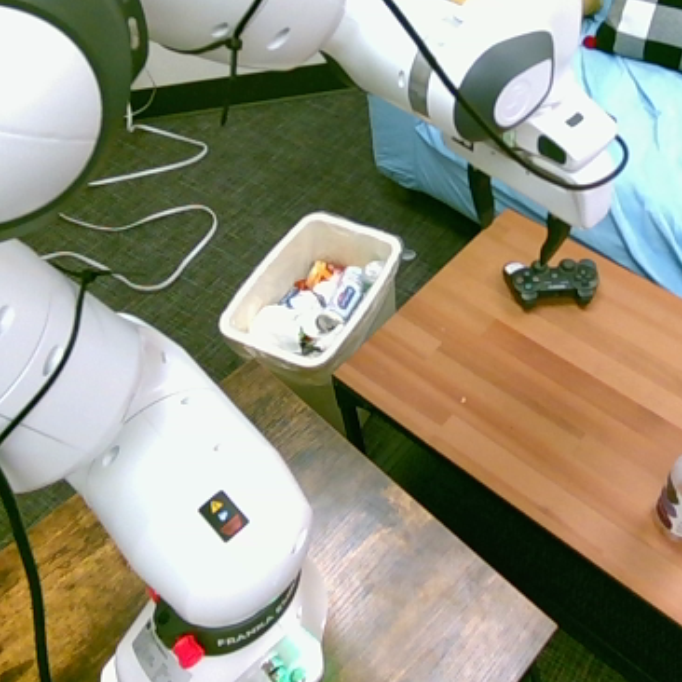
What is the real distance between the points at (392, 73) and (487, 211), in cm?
28.3
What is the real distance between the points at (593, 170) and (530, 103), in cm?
11.7
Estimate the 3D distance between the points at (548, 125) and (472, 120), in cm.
11.9
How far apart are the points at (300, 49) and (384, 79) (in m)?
0.216
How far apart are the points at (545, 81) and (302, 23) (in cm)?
26.8
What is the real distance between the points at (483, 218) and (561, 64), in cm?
25.3
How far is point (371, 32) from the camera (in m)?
0.575
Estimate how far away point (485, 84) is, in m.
0.535
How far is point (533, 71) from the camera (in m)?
0.557
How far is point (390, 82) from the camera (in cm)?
58.1
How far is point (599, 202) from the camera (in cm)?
68.3
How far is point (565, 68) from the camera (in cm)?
62.9
